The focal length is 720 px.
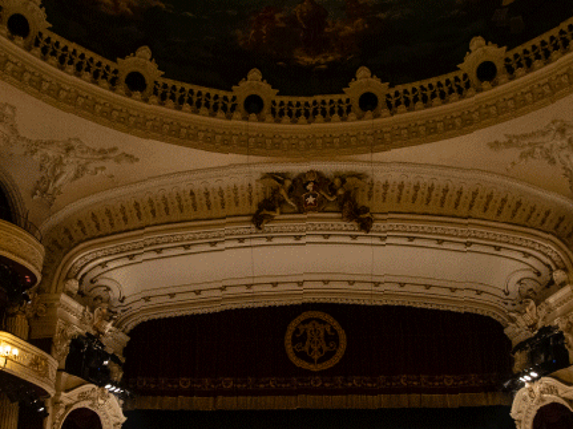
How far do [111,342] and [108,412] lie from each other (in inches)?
99.1

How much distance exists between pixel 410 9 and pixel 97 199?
27.9 ft

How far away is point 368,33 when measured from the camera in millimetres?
16802

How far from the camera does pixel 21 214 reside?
17.1m

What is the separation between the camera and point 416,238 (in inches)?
740

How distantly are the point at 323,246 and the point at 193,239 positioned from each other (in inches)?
142

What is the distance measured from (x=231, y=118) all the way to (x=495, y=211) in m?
6.89

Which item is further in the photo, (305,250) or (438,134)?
(305,250)

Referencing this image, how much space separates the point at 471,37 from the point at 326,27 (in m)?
3.19

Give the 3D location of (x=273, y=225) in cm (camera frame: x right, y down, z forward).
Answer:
(-36, 30, 1847)

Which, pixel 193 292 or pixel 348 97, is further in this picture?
pixel 193 292

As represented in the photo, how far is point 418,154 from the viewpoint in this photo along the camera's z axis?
17.3m

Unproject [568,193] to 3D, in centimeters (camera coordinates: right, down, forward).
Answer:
(656, -45, 1722)

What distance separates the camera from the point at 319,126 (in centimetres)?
1731

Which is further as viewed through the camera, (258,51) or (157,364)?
(157,364)

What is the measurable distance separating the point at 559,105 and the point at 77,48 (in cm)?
1044

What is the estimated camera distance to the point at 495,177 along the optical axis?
17.5 metres

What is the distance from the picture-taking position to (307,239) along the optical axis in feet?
62.8

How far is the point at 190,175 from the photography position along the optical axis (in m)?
17.7

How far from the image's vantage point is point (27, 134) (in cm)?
1612

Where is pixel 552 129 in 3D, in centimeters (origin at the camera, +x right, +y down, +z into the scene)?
(582, -182, 1634)
